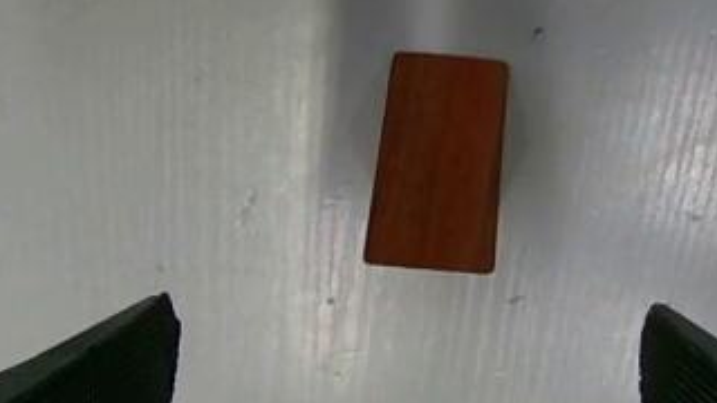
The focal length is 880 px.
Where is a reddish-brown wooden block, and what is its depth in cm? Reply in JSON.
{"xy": [444, 126], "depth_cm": 20.6}
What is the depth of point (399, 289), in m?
0.24
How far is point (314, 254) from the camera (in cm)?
24.1
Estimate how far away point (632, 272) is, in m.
0.24
